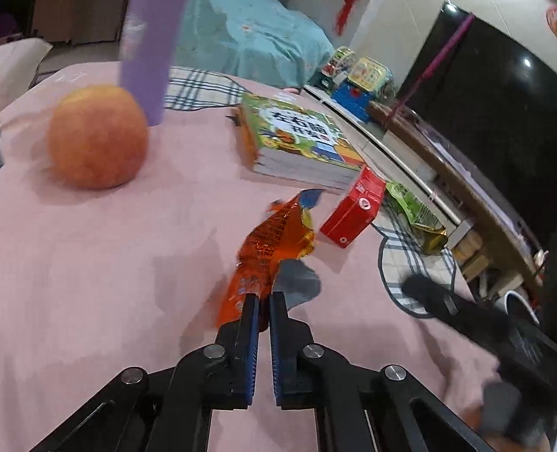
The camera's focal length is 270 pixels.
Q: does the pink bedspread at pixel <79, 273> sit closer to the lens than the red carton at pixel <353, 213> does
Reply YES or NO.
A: YES
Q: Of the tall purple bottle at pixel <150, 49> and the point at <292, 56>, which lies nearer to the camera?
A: tall purple bottle at pixel <150, 49>
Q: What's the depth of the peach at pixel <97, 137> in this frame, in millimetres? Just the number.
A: 154
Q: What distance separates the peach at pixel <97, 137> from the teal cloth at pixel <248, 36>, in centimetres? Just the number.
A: 147
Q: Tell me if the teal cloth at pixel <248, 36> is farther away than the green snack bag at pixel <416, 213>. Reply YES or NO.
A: YES
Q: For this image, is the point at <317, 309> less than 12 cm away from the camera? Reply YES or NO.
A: NO
